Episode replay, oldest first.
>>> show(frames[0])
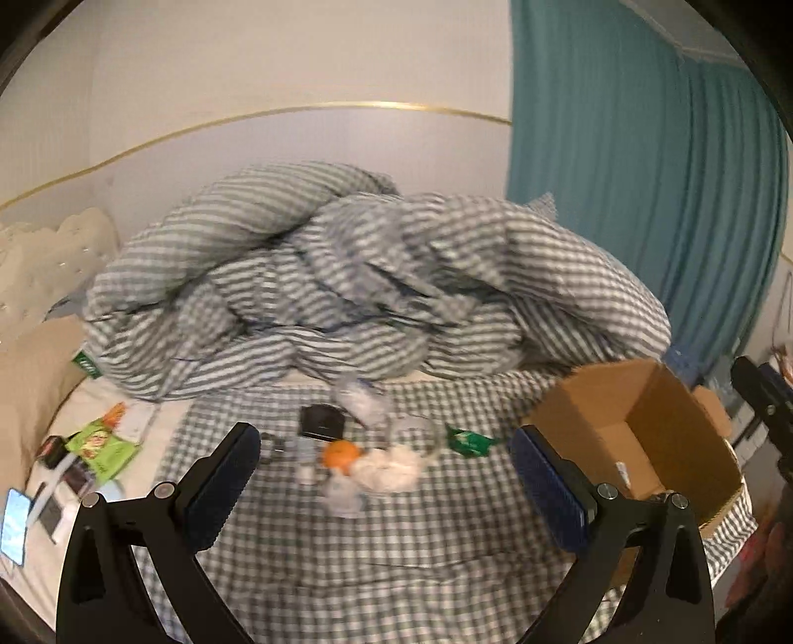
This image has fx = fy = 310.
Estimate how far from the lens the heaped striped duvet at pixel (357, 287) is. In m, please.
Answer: It's about 0.459m away.
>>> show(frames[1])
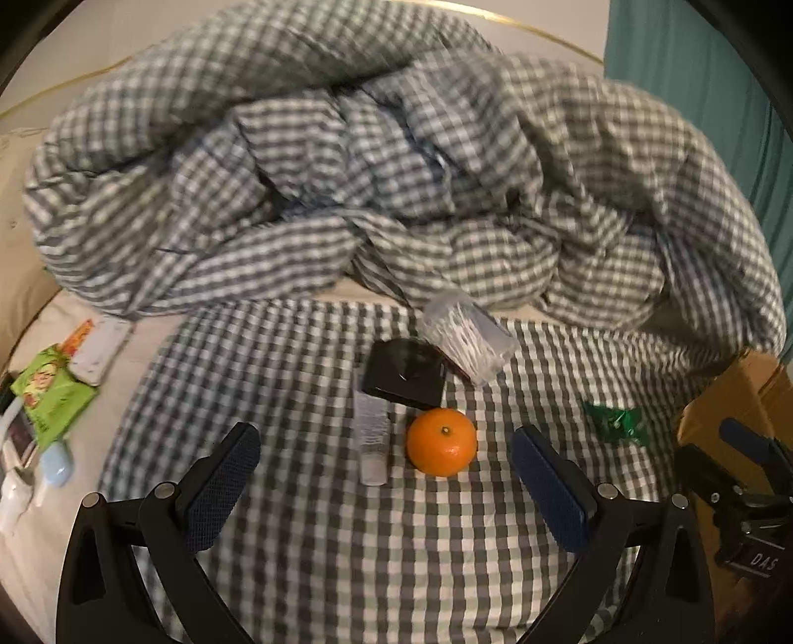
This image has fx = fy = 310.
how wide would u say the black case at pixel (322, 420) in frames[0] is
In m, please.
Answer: Best guess: 0.070m.
